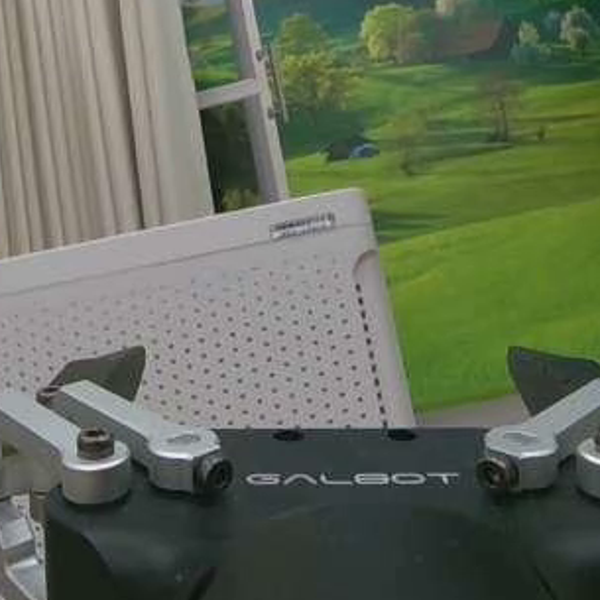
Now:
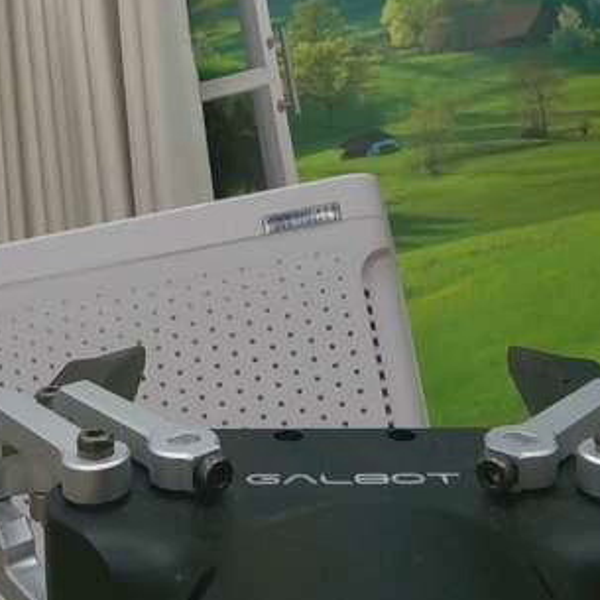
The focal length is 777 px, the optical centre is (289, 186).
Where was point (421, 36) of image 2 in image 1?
[396, 50]
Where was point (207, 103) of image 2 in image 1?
[204, 111]
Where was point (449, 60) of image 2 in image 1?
[420, 71]
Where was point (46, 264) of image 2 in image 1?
[86, 267]
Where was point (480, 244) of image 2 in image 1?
[450, 237]
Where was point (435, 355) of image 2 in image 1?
[411, 335]
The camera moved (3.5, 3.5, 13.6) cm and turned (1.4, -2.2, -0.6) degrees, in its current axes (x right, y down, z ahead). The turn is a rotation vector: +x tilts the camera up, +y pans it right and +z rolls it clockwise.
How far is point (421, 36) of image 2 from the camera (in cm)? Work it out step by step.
Same point in image 1: (396, 50)
Lens distortion: small
Corrected for the turn = (396, 50) rotated by (-1.4, 2.2, 0.6) degrees = (427, 70)
Shift in y = 70 - 36 = 34 px
Pixels from centre = 70 - 186 = -116 px
Depth = (focal length × move down - pixels from centre × move ahead) / shift = (777 × 3.5 - (-116) × 13.6) / 34 = (2719.5 - (-1577.6)) / 34 = 4297.1 / 34 = 126.4 cm
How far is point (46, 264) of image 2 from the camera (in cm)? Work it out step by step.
Same point in image 1: (86, 267)
Lens distortion: small
Corrected for the turn = (86, 267) rotated by (-1.4, 2.2, 0.6) degrees = (116, 283)
Shift in x = 116 - 46 = 70 px
Pixels from centre = 116 - 289 = -173 px
Depth = (focal length × move right - pixels from centre × move ahead) / shift = (777 × 3.5 - (-173) × 13.6) / 70 = (2719.5 - (-2352.8)) / 70 = 5072.3 / 70 = 72.5 cm
